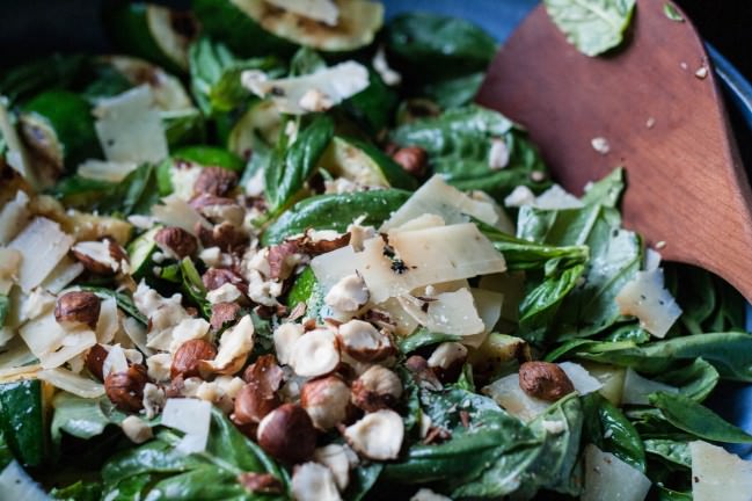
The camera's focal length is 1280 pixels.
[INFO] spatial distance the shaved cheese @ (309, 85) to the white cheese shard @ (415, 258) (centimetres): 8.5
[INFO] length estimate for the white cheese shard @ (415, 258) (centimetres): 4.7
[INFO] the nut fragment @ (258, 391) real-world length (centimetres): 1.8
